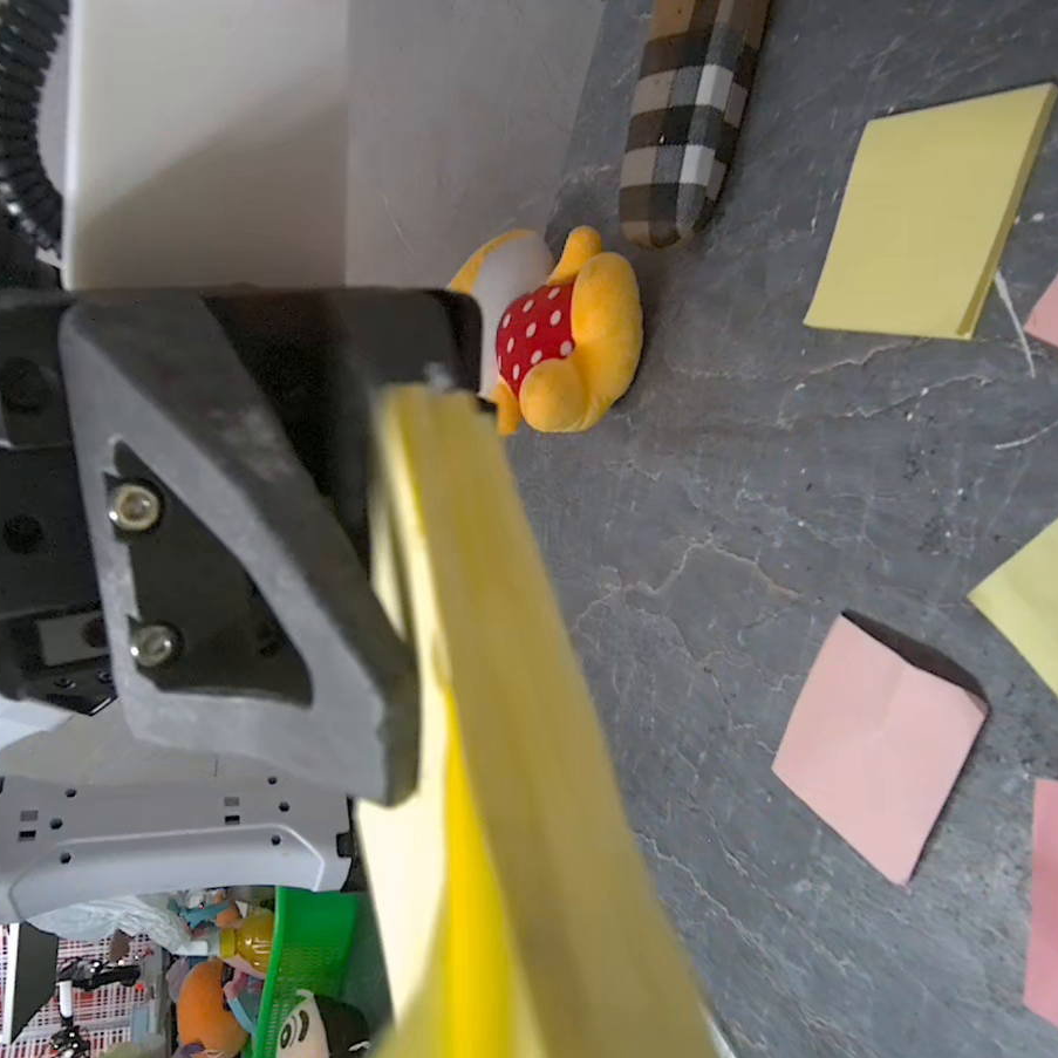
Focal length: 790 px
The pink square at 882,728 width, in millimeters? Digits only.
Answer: 69
